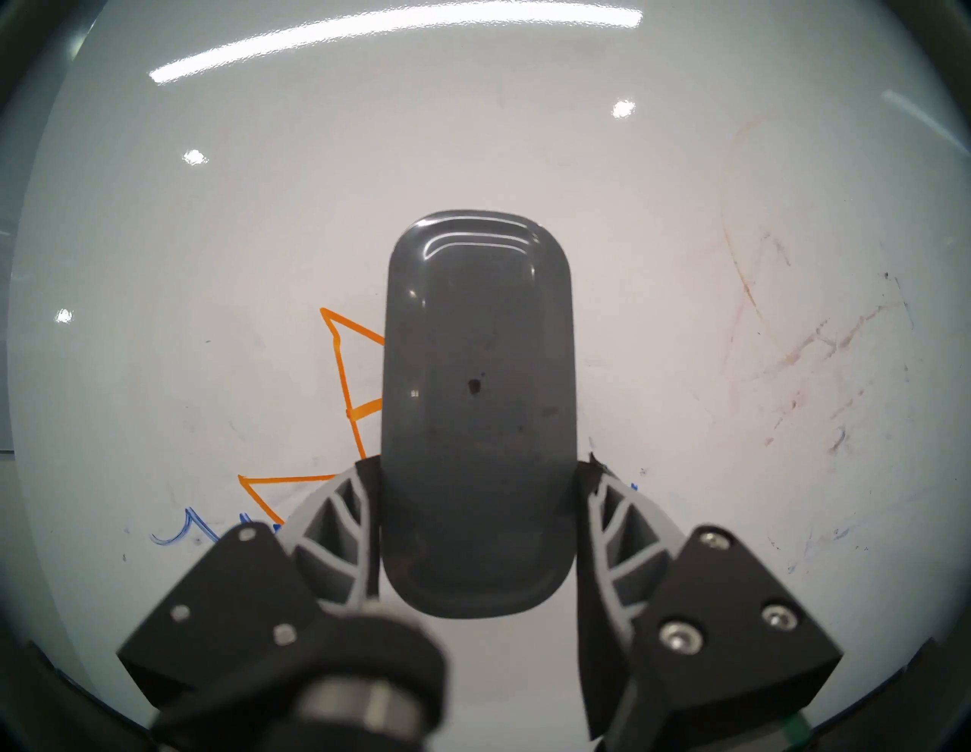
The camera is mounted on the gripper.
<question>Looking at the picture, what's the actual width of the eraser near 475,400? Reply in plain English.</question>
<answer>That'd be about 2.3 inches.</answer>
